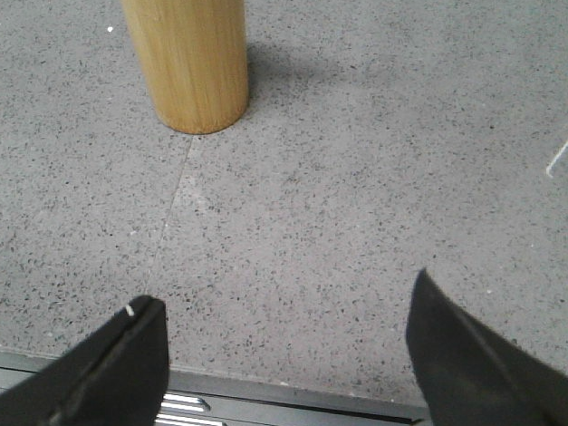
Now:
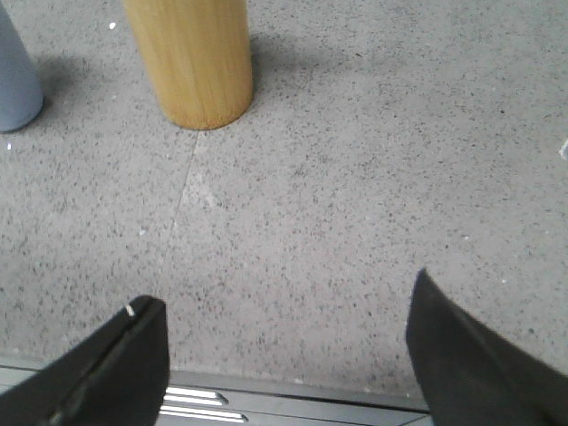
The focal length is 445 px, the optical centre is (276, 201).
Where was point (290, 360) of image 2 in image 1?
[276, 362]
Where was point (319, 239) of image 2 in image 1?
[309, 245]
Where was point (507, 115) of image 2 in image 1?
[496, 131]
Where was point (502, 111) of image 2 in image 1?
[491, 127]
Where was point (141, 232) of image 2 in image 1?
[132, 232]
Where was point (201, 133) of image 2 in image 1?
[195, 137]
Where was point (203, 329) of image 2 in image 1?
[190, 330]
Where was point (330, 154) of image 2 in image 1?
[322, 162]
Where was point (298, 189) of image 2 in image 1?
[290, 196]
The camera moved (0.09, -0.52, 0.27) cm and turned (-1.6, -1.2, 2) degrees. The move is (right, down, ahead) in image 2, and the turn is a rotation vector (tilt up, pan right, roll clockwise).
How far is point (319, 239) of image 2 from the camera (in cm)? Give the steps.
Same point in image 1: (309, 245)
Lens distortion: small
With the camera's turn undone = (309, 245) rotated by (1.6, 1.2, -2) degrees = (320, 231)
Shift in y = 231 − 239 = -8 px, too small to triangulate
Depth by eye ≈ 30.4 cm
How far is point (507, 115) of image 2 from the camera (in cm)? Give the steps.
Same point in image 1: (496, 131)
Lens distortion: small
With the camera's turn undone = (496, 131) rotated by (1.6, 1.2, -2) degrees = (506, 109)
Shift in y = 109 − 115 = -6 px, too small to triangulate
Depth by eye ≈ 35.2 cm
